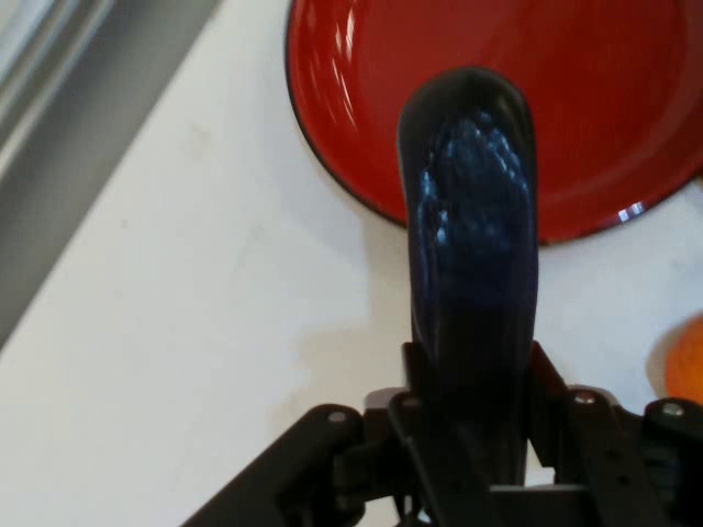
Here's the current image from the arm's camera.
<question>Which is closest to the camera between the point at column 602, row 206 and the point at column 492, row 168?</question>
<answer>The point at column 492, row 168</answer>
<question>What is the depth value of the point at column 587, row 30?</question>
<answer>36.2 cm</answer>
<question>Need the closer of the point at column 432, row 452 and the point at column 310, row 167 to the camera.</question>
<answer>The point at column 432, row 452</answer>
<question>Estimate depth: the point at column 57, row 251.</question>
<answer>44.3 cm</answer>
